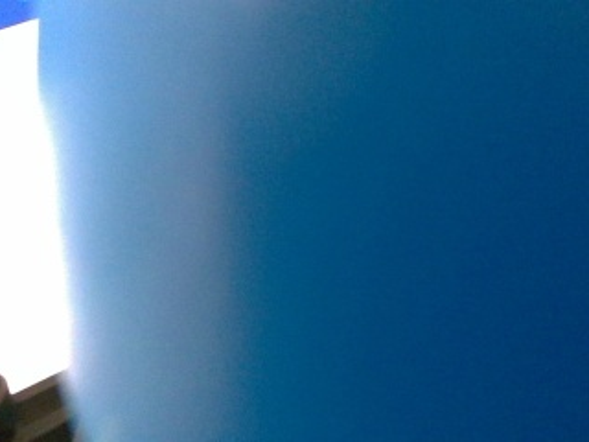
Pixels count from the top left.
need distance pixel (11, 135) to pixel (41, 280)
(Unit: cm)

12.8 centimeters or so.

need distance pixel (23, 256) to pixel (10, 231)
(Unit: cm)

2.2 centimeters or so.

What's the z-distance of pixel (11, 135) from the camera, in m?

I'd estimate 0.263 meters.

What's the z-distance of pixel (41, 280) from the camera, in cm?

That's 19.0 centimeters.

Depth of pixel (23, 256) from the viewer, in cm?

Depth: 19.9 centimeters.

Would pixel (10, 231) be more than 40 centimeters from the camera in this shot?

no

